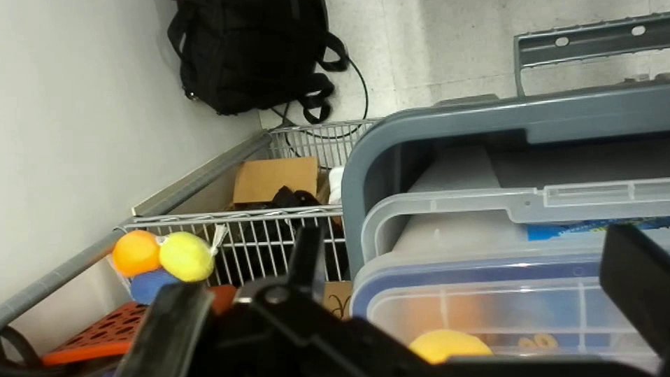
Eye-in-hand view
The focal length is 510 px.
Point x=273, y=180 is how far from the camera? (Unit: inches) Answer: 48.8
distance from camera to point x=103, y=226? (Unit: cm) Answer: 91.1
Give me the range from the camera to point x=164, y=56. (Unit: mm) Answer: 1121
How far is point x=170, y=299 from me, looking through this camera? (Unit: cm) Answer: 11.1
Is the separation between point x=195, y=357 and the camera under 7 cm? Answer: no
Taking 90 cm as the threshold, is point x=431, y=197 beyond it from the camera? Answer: no
